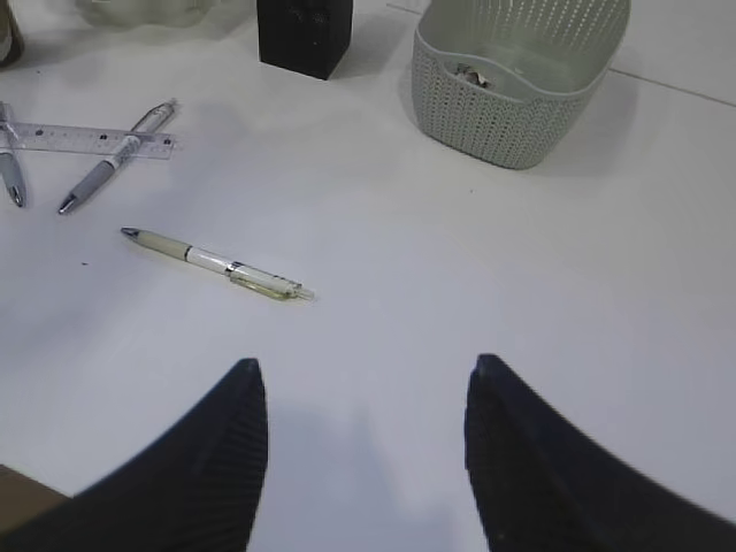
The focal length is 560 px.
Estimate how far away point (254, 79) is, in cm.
54.5
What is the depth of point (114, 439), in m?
0.33
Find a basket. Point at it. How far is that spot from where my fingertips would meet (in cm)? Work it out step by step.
Where the fingertips would meet: pixel (364, 372), depth ≈ 12.1 cm
Basket: pixel (507, 71), depth ≈ 42.2 cm
Ahead = object depth - fingertip depth = 42.2 - 12.1 = 30.1 cm
Right of the fingertips ≈ 10.4 cm
Down from the fingertips ≈ -16.1 cm
Straight-line distance = sqrt(ahead^2 + right^2 + down^2) = sqrt(30.1^2 + 10.4^2 + (-16.1)^2) = 35.7 cm
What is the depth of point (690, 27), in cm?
67.3
